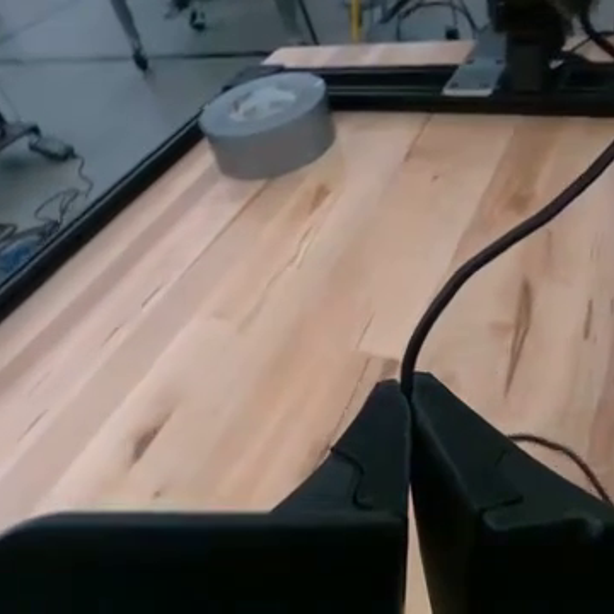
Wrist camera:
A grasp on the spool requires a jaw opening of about 12 cm.
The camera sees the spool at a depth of 54 cm.
